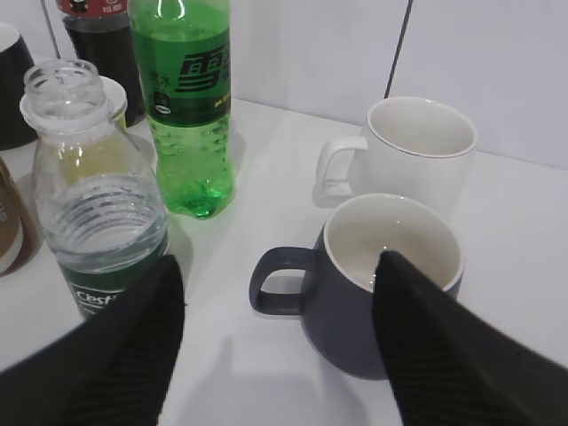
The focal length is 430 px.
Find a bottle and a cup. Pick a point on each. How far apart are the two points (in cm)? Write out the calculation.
Bottle: pixel (180, 35), depth ≈ 25.2 cm
Cup: pixel (371, 224), depth ≈ 27.0 cm
Difference in the image plane ≈ 15.8 cm
Depth difference = 27.0 - 25.2 = 1.8 cm
Straight-line distance = √(difference in the image plane² + depth difference²) = √(15.8² + 1.8²) = 15.9 cm
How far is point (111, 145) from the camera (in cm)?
19.1
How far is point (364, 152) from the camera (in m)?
0.320
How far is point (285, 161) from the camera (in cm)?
40.5
